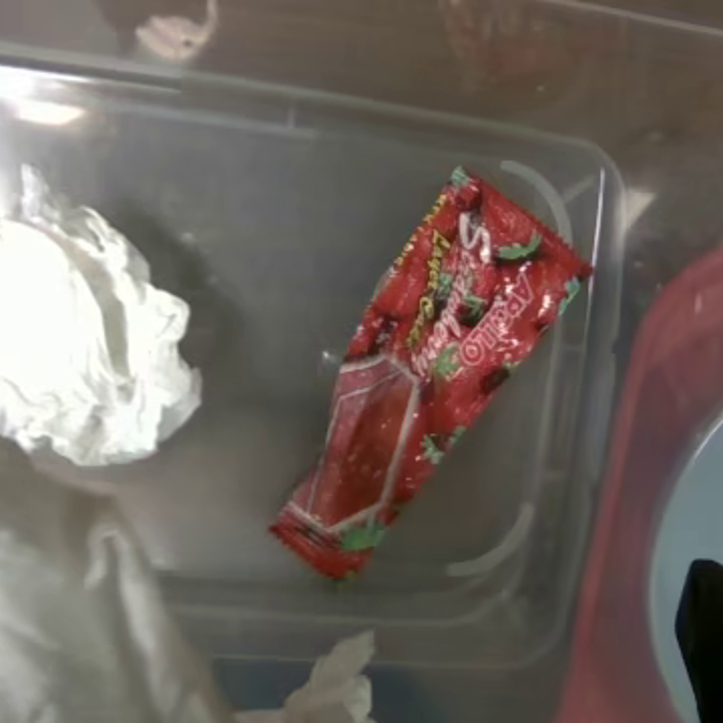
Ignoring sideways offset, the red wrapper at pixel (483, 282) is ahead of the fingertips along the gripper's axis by 13.1 cm.
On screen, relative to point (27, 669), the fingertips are higher.
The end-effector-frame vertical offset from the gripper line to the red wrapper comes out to 0.3 cm up.
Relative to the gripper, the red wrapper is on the right.
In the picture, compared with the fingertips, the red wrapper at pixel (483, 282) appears higher.
